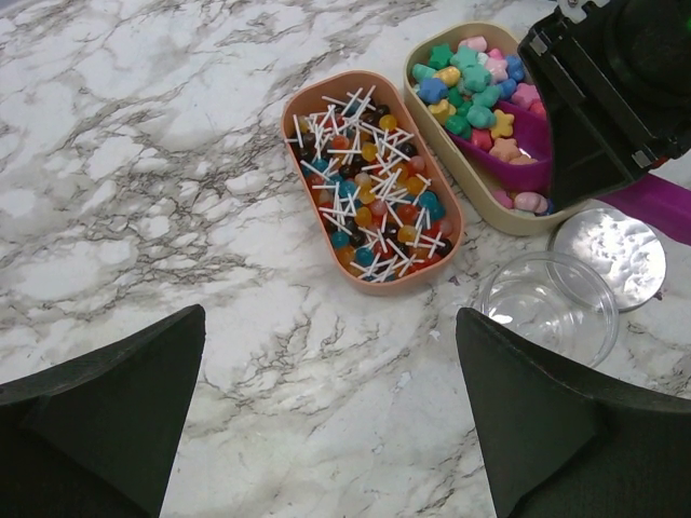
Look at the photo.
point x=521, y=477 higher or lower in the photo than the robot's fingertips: Lower.
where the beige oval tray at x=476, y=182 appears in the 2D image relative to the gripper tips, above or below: Above.
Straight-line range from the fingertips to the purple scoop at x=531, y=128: 0.274m.
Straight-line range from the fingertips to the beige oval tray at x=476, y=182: 0.220m.
